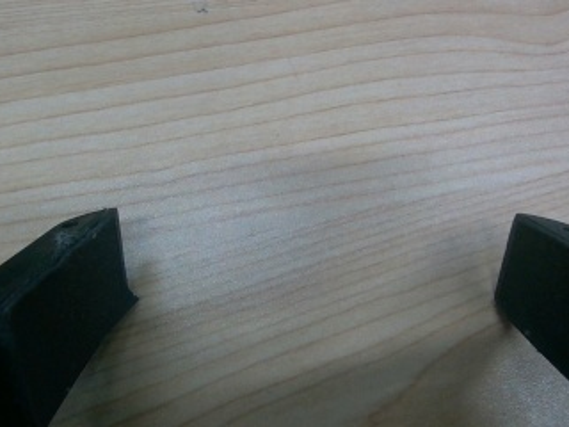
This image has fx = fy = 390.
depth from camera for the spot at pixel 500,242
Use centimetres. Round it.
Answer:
11
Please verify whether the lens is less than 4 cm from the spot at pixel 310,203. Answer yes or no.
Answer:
No
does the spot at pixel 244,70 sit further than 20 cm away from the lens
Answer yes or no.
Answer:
No
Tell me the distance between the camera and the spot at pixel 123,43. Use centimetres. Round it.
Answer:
13
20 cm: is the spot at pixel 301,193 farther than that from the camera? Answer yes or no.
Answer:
No
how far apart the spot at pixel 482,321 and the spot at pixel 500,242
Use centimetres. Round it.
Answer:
2
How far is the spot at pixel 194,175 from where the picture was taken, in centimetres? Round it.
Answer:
11
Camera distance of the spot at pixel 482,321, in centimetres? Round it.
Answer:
10
